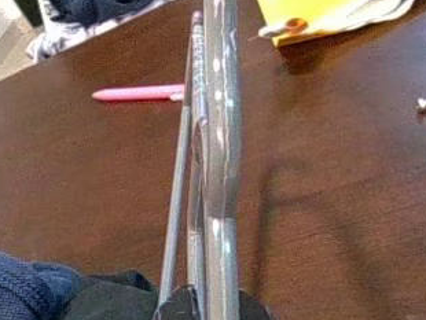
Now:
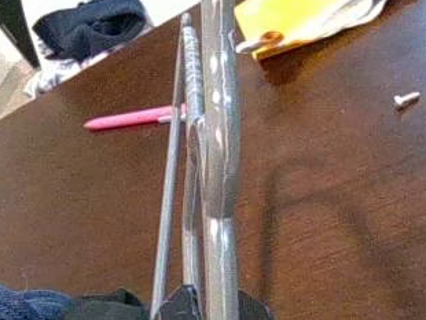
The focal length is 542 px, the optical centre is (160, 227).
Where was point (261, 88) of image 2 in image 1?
[280, 76]
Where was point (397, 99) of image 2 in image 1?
[420, 102]
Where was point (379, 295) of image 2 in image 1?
[389, 299]
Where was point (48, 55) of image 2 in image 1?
[54, 17]
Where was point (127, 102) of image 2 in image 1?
[137, 75]
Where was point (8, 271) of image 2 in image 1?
[6, 238]
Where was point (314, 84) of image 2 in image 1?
[334, 77]
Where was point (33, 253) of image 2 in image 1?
[33, 222]
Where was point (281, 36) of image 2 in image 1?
[305, 24]
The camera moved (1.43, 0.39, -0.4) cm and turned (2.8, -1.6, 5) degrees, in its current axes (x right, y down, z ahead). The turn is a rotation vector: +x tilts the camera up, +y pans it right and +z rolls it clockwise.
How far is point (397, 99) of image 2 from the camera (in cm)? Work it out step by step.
Same point in image 1: (420, 102)
Lens distortion: small
Without the rotation = (420, 102) rotated by (-2.8, 1.6, -5) degrees = (425, 105)
Shift in x = 425 − 397 = 28 px
Pixels from centre = 425 − 160 = 265 px
Depth = (focal length × move right − pixels from centre × move ahead) / shift = (542 × 1.43 − 265 × (-0.4)) / 28 = (775.06 − (-106)) / 28 = 881.06 / 28 = 31.5 cm
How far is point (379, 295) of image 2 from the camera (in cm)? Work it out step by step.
Same point in image 1: (389, 299)
Lens distortion: small
Without the rotation = (389, 299) rotated by (-2.8, 1.6, -5) degrees = (415, 306)
Shift in x = 415 − 379 = 36 px
Pixels from centre = 415 − 160 = 255 px
Depth = (focal length × move right − pixels from centre × move ahead) / shift = (542 × 1.43 − 255 × (-0.4)) / 36 = (775.06 − (-102)) / 36 = 877.06 / 36 = 24.4 cm
